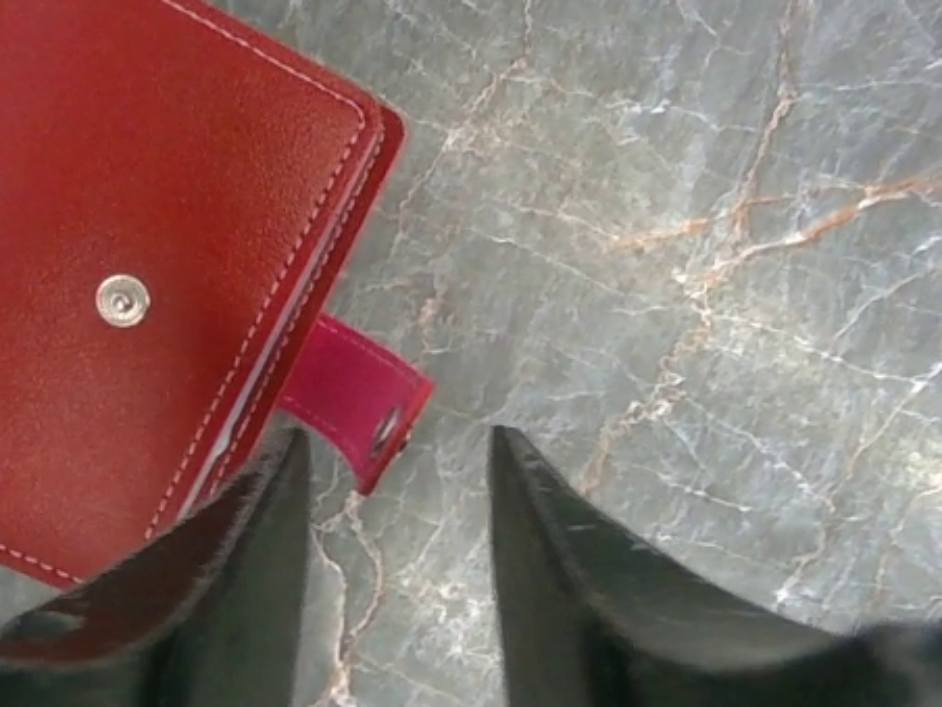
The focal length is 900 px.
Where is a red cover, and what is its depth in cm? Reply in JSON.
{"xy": [144, 155], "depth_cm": 15.3}
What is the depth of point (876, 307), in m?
0.196
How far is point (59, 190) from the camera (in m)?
0.152
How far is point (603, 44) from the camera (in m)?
0.181
